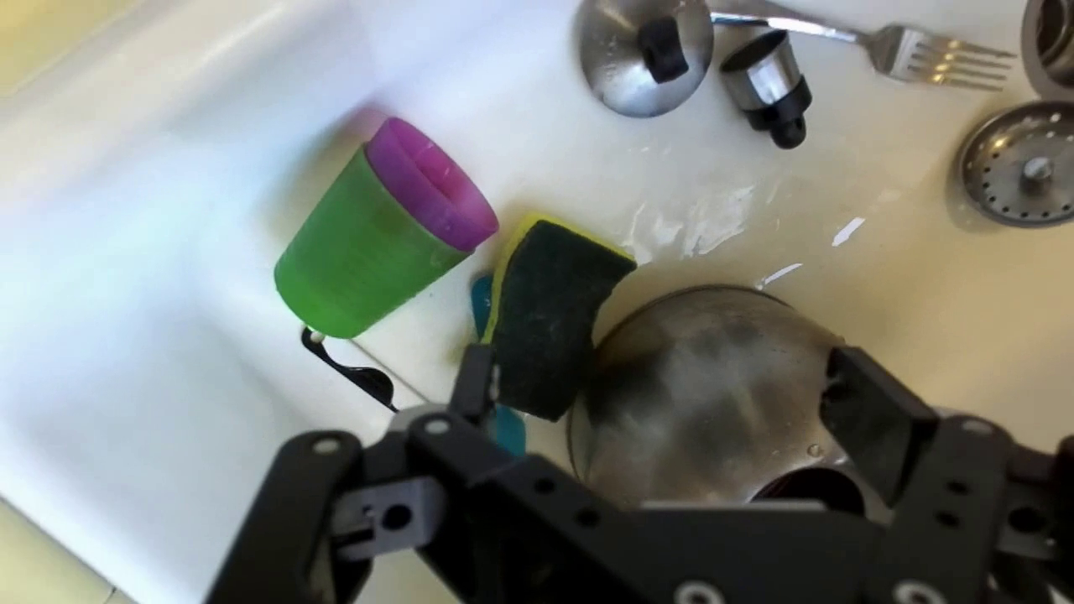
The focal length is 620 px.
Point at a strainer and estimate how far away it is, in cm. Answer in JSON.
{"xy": [1019, 164], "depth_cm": 38.0}
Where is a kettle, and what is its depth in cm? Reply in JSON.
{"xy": [713, 378], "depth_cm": 33.5}
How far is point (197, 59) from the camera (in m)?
0.19
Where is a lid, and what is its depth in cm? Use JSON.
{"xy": [646, 70], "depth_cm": 32.7}
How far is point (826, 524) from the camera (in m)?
0.09
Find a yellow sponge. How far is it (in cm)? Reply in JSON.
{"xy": [550, 311], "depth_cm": 35.9}
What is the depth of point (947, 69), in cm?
37.0
